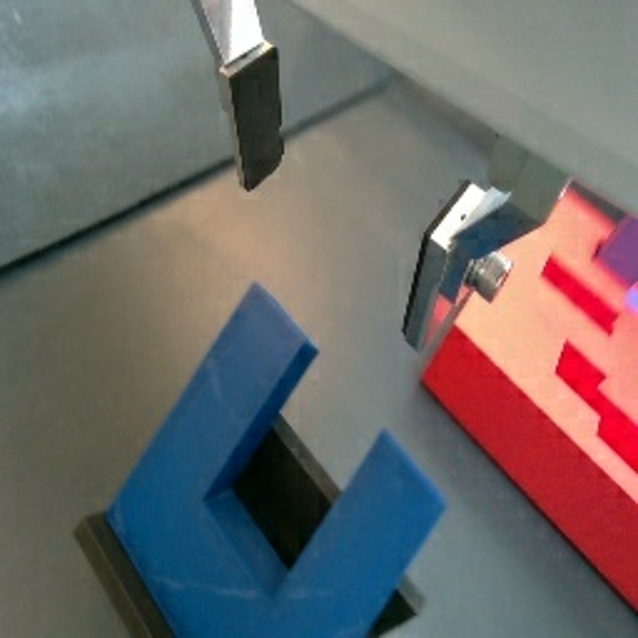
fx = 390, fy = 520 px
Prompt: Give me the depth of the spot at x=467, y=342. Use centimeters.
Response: 24.6 cm.

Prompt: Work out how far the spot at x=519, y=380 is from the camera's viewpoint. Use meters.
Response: 0.236 m.

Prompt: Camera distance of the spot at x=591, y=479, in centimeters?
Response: 22.5 cm.

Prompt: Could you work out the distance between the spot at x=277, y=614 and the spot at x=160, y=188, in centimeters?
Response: 25.1 cm.

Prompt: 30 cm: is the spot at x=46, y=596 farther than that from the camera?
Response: No.

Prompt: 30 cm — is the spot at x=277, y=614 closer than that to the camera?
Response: Yes.

